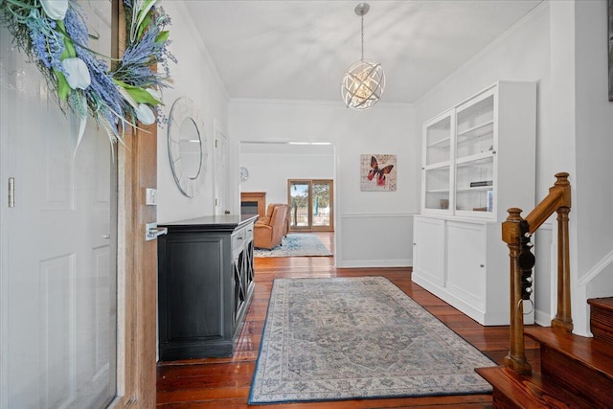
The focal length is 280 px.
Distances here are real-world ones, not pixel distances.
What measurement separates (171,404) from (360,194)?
388cm

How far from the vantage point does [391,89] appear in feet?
14.1

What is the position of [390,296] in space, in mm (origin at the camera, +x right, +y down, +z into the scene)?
(958, 1051, 3232)

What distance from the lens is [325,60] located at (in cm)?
344

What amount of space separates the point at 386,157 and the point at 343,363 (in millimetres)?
3669

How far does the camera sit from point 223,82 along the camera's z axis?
4062mm

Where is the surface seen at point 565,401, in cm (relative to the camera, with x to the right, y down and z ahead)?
(112, 85, 122)

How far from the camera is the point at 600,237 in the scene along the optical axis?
4.78 feet

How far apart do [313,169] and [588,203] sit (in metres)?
8.95

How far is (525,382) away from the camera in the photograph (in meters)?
1.36

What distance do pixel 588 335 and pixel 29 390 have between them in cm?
226

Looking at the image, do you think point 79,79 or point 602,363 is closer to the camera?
point 79,79

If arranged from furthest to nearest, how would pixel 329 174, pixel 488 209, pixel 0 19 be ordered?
pixel 329 174, pixel 488 209, pixel 0 19

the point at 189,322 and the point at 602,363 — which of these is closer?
the point at 602,363

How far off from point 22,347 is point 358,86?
280cm

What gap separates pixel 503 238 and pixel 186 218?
243 cm

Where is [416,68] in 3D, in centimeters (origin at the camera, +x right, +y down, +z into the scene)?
(142, -176, 366)

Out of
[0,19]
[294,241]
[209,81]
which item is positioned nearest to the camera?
[0,19]

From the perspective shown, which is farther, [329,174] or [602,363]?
[329,174]

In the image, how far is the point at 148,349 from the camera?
3.79 ft

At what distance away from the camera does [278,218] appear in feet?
21.3

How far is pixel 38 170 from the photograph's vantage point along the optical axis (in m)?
0.83

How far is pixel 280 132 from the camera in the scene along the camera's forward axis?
15.4 ft
